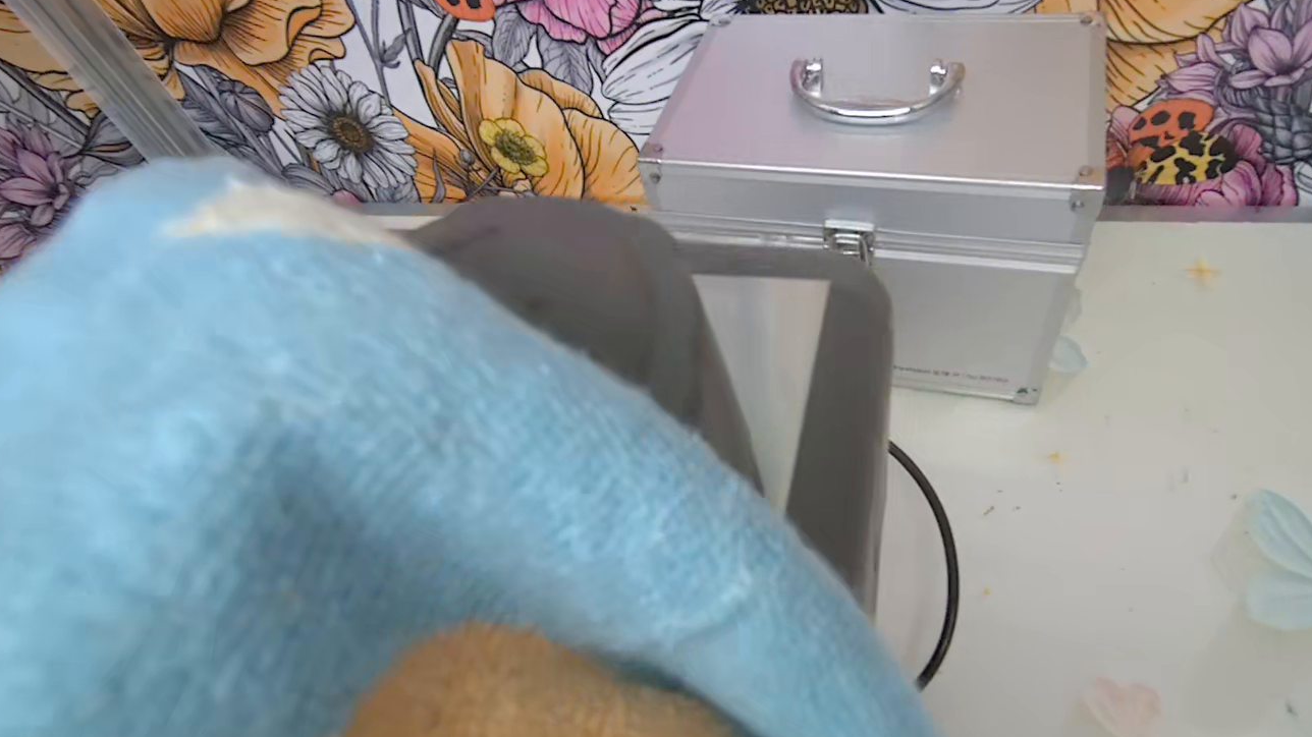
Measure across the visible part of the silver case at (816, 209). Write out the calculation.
True size ≈ 25.1 cm
Edge pixels: (653, 209), (1097, 209)
Size in the image = 1097 − 653 = 444 px
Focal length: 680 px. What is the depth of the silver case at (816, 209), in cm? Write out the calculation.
Depth = focal length × true size / size in the image = 680 × 25.1 / 444 = 38.4 cm
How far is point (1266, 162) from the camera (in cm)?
53.2
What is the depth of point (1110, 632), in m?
0.38
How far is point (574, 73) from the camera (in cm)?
57.3
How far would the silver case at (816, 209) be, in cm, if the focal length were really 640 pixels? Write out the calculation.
Depth = focal length × true size / size in the image = 640 × 25.1 / 444 = 36.2 cm
